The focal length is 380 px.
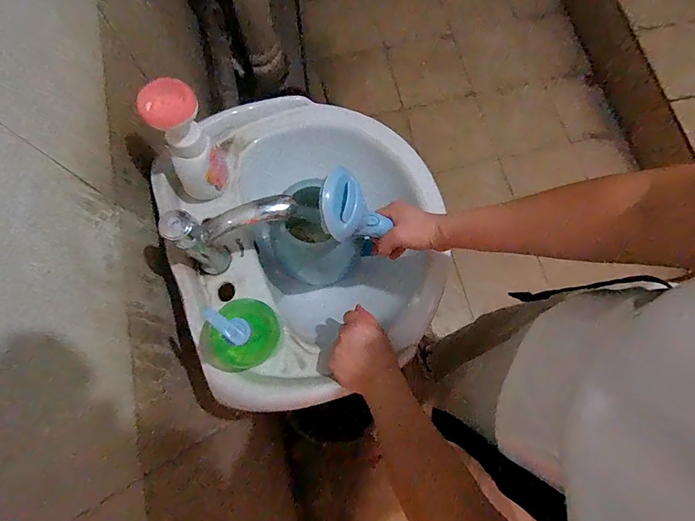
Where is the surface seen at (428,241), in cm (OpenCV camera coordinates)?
(10.2, -2.4, 48.2)

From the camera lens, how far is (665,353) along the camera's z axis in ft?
0.69

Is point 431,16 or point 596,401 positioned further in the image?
point 431,16

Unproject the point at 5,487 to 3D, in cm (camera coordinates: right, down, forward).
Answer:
(-22.9, 15.2, 25.7)

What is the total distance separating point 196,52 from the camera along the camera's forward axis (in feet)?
4.35

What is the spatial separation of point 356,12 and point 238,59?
48.2cm

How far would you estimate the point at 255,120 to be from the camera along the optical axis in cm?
64.1

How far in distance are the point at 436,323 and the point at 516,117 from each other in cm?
91.4

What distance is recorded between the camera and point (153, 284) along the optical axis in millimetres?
517

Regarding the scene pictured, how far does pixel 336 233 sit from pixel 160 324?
0.28 metres

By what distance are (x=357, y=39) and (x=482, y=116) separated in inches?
23.95

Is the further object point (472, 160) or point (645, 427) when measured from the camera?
point (472, 160)

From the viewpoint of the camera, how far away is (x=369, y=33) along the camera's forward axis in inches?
60.44

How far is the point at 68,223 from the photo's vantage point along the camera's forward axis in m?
0.36

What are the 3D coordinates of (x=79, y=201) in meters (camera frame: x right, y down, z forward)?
(-0.268, -0.059, 0.384)

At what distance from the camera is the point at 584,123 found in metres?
1.53

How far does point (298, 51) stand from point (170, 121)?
4.105 ft

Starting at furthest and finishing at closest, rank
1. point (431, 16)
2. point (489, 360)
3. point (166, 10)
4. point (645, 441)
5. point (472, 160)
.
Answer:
1. point (472, 160)
2. point (431, 16)
3. point (166, 10)
4. point (489, 360)
5. point (645, 441)

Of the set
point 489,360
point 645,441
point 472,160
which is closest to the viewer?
point 645,441

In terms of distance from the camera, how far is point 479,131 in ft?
5.45

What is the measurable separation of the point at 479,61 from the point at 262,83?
88.2 cm

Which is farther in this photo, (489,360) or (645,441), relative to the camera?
(489,360)

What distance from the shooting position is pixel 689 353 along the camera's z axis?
197 mm
